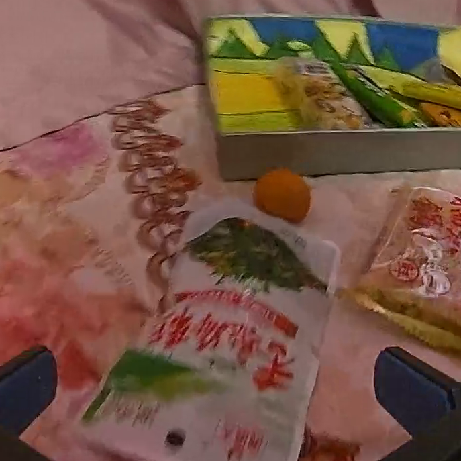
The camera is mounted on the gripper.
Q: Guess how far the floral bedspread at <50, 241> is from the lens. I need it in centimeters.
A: Around 27.2cm
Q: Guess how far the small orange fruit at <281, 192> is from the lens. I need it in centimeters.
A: Around 28.0cm
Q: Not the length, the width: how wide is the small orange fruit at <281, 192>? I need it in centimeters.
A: Around 3.4cm
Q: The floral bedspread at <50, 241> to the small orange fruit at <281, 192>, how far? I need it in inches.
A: Around 5.3in
